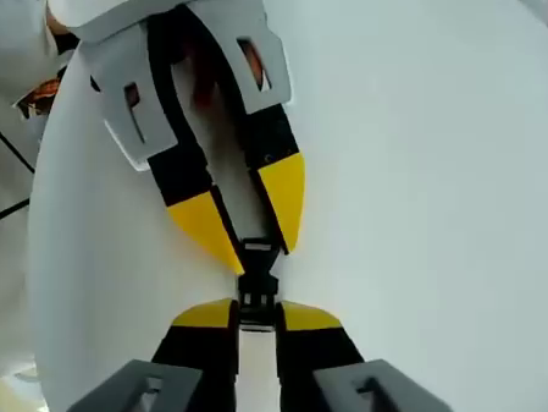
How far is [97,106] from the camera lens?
15.4cm

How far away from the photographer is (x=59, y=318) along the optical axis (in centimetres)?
12.5

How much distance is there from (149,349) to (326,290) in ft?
0.370

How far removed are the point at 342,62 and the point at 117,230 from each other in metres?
0.192

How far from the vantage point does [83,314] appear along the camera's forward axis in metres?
0.128

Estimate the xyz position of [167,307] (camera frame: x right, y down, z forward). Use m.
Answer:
(-0.061, 0.060, 0.133)

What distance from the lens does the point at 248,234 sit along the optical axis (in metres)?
0.142

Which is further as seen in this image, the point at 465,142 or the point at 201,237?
the point at 465,142

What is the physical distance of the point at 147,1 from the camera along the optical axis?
0.064 meters

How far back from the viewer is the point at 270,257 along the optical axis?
133 millimetres

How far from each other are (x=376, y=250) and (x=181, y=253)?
0.113 metres

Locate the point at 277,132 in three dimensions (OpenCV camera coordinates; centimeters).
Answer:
(0.2, -3.3, 11.2)

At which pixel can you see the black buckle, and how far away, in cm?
[256, 284], 13.2 cm

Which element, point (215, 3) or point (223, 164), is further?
point (223, 164)

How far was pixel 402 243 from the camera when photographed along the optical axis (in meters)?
0.143

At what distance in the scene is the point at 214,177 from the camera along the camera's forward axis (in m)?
0.146

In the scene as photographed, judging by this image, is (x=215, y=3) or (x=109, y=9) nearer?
(x=109, y=9)

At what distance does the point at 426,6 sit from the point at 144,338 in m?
0.398
